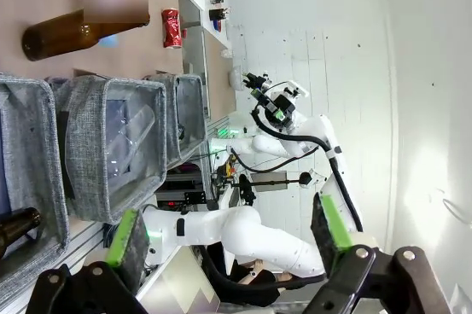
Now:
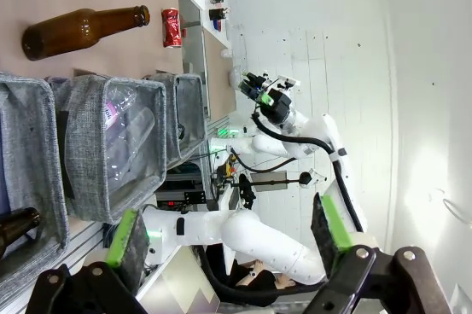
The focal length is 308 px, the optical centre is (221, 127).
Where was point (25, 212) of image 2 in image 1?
[25, 213]
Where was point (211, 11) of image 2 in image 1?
[211, 11]
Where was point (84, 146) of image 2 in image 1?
[85, 146]
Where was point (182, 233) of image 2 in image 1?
[182, 233]
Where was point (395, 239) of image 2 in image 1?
[395, 239]
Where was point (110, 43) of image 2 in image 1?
[110, 43]
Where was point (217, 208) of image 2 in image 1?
[217, 208]
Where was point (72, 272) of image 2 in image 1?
[72, 272]
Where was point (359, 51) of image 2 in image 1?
[359, 52]
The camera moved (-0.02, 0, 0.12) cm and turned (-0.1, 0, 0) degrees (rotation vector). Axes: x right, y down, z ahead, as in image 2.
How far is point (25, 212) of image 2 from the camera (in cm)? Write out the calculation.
Match in image 1: (25, 213)
Lens distortion: too large to triangulate
Depth by eye ≈ 32.1 cm
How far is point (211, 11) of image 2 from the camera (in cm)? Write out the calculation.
Match in image 1: (211, 11)
Lens distortion: too large to triangulate
Depth by eye ≈ 201.3 cm
